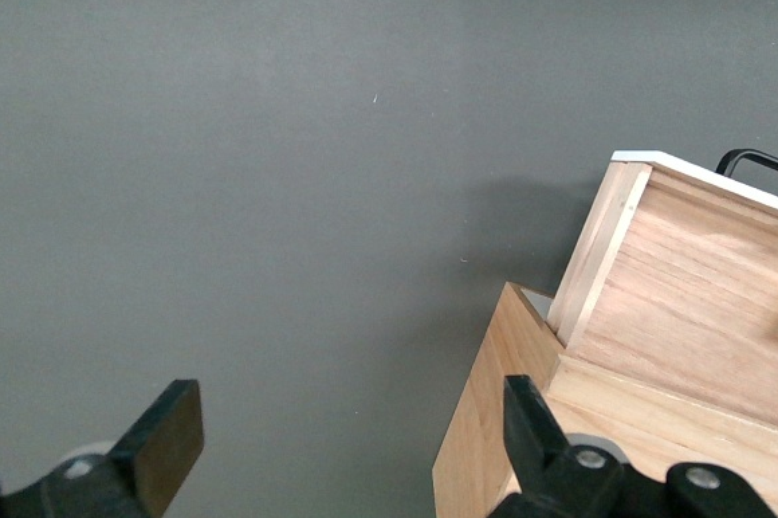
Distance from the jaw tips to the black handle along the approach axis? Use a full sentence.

Looking down the gripper's axis, the fingertips are behind the black handle by 26.5 centimetres.

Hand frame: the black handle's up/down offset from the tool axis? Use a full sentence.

Relative to where the jaws point in the wrist view, the black handle is 8.7 centimetres up.

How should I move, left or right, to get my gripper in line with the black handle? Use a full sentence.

The lateral correction needed for the black handle is to the right.

